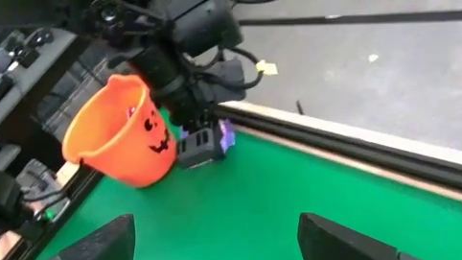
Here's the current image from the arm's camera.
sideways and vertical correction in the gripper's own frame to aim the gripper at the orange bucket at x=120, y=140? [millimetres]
left: 112 and down: 53
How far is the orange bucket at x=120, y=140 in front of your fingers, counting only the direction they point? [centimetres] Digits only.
32.2
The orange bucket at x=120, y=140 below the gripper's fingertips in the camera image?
no
